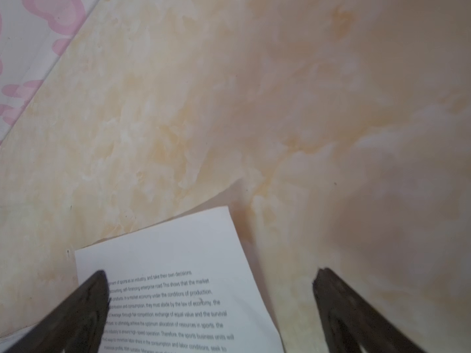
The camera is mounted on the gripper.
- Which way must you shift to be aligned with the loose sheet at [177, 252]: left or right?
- Left.
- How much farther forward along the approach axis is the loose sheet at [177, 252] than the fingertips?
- About 5 cm.
